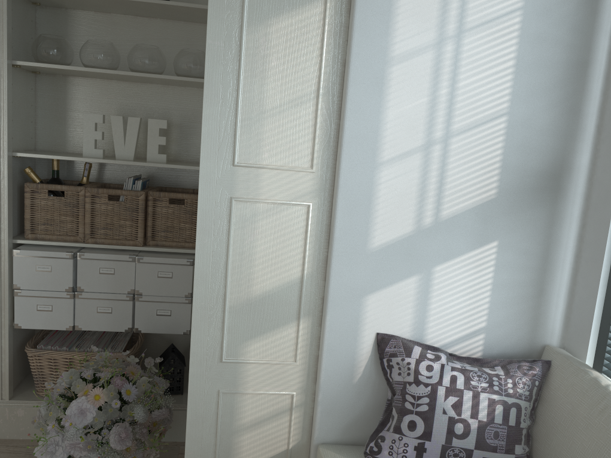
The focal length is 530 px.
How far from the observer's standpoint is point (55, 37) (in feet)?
8.00

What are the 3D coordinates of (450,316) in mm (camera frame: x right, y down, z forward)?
(457, 275, 1667)

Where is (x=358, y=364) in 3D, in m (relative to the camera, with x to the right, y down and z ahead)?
(0.17, 0.42, 1.66)

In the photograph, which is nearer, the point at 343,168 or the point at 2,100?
the point at 343,168

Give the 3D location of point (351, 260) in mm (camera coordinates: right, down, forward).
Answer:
(139, 97, 1601)

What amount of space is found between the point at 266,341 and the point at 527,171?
0.96 metres

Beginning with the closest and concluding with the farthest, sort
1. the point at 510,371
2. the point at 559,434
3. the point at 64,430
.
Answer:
the point at 559,434, the point at 510,371, the point at 64,430

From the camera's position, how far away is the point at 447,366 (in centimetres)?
157

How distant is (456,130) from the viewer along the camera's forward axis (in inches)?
61.8

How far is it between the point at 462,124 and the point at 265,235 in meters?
0.67

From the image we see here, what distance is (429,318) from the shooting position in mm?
1661

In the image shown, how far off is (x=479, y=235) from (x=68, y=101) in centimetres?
218

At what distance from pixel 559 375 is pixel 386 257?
2.03ft

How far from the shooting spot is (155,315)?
2557 millimetres

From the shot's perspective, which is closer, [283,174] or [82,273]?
[283,174]

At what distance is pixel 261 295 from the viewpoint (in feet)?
5.34

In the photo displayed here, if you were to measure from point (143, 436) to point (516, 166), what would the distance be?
5.62 ft

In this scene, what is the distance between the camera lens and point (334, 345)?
1.64m

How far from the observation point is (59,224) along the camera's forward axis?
2541 millimetres

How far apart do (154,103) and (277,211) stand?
151 cm

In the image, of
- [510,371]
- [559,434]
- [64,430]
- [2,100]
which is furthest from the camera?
[2,100]

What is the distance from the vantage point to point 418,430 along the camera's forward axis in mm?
1509

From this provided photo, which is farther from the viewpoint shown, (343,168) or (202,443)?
(202,443)
